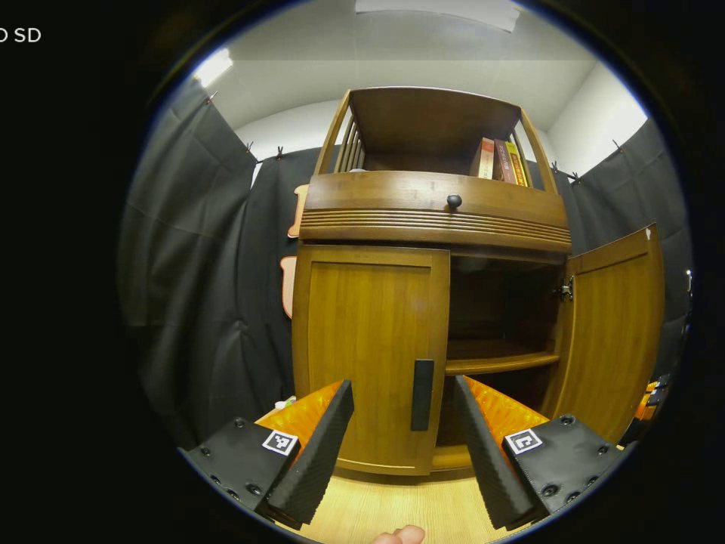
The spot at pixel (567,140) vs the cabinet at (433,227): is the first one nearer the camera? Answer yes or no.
No.
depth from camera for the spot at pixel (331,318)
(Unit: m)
0.394 m.
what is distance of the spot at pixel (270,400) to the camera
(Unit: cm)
107.8 cm.
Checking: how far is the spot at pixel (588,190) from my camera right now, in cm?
91.9 cm.
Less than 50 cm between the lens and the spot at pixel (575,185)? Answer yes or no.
No.
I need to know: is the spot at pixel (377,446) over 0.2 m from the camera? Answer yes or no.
Yes.
